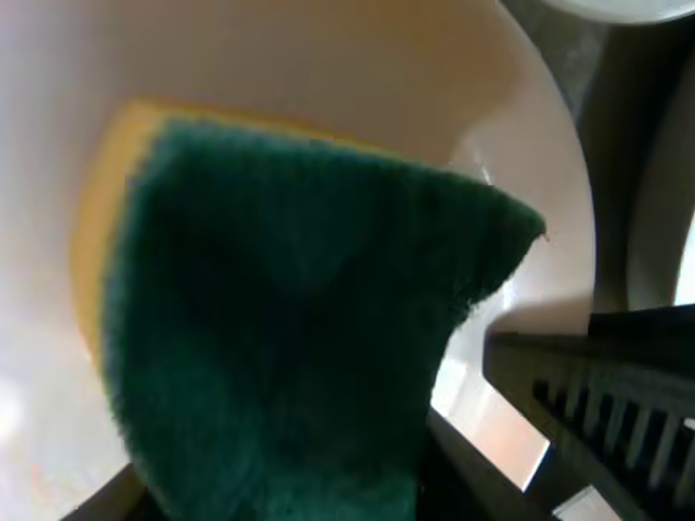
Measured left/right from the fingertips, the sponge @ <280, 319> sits 0.3 cm to the left.
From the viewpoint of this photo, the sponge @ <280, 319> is 6.1 cm away.
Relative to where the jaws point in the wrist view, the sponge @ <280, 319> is 3.9 cm up.
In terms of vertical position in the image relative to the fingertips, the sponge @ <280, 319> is further up.
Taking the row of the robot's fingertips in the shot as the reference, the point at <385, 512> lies below it.
